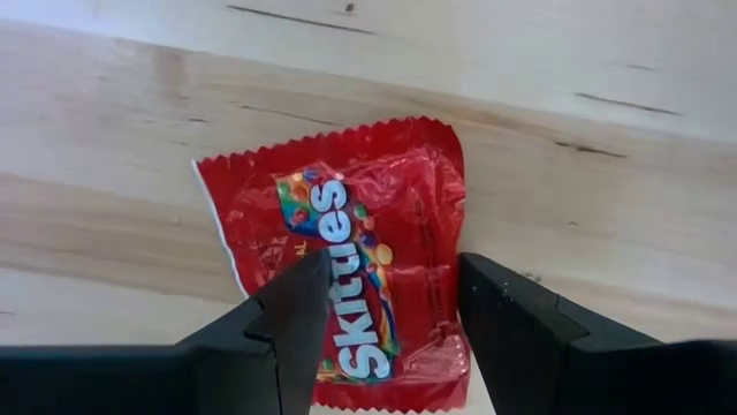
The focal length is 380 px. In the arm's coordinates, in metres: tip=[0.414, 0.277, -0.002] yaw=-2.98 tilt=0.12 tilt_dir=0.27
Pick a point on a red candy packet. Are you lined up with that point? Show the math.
Red candy packet: pixel (380, 196)
Spot straight below the gripper: (403, 270)
Offset right in the picture ~ -0.006 m
Offset up in the picture ~ 0.025 m
Picture right, in the arm's axes = (cos(yaw), sin(yaw)) = (cos(-2.98), sin(-2.98)) = (-0.987, -0.161)
Picture up, in the arm's axes = (-sin(yaw), cos(yaw)) = (0.161, -0.987)
Move = offset right * picture right + offset up * picture up = -0.006 * (-0.987, -0.161) + 0.025 * (0.161, -0.987) = (0.010, -0.024) m
Goal = tip + move = (0.414, 0.277) + (0.010, -0.024) = (0.424, 0.253) m
Length of the move = sqrt(0.010**2 + (-0.024)**2) = 0.026 m
Lined up (within 0.02 m)? 0.026 >= 0.02, so no
